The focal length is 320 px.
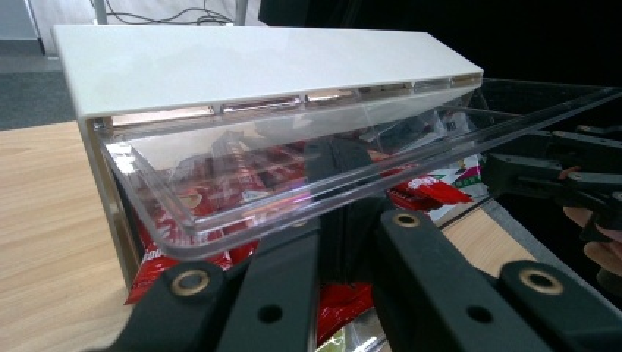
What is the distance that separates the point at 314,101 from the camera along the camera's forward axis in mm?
161

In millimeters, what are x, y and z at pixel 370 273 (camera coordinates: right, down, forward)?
(16, 26, 84)

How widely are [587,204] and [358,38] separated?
0.172m

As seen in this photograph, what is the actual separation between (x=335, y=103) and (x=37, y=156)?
388 mm

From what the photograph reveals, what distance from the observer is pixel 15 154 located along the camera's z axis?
14.21 inches

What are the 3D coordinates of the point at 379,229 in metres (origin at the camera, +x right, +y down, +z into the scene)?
(0.017, 0.013, 0.078)

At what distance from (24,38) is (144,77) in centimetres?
175.0

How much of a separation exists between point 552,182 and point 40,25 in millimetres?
2112

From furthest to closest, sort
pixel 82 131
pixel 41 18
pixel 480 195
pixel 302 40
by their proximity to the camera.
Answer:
pixel 41 18 → pixel 480 195 → pixel 302 40 → pixel 82 131

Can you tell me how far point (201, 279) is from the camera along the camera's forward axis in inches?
2.41

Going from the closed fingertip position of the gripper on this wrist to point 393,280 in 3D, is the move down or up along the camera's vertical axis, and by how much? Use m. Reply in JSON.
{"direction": "down", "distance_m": 0.021}

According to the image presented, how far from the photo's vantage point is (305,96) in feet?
0.512

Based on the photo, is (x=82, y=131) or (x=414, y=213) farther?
(x=82, y=131)

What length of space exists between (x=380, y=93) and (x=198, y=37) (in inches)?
4.14

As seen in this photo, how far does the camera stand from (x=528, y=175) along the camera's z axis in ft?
0.639

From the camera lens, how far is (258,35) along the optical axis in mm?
177

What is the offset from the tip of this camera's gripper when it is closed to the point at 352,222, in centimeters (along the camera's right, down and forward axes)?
(0.1, 1.0, -2.8)

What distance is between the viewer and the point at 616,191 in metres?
0.177

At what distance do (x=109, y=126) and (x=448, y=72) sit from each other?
8.34 inches

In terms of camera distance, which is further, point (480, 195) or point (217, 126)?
point (480, 195)

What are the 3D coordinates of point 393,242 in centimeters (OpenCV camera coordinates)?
(1.8, 1.4, 6.9)

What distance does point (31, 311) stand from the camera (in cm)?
26.8

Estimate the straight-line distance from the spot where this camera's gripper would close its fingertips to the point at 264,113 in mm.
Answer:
52

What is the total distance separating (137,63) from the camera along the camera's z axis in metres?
0.129

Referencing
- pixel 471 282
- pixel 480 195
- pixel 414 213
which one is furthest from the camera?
pixel 480 195

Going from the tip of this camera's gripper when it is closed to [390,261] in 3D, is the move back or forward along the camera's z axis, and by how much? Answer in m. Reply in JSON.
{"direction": "back", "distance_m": 0.042}

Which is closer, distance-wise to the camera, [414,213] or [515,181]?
[414,213]
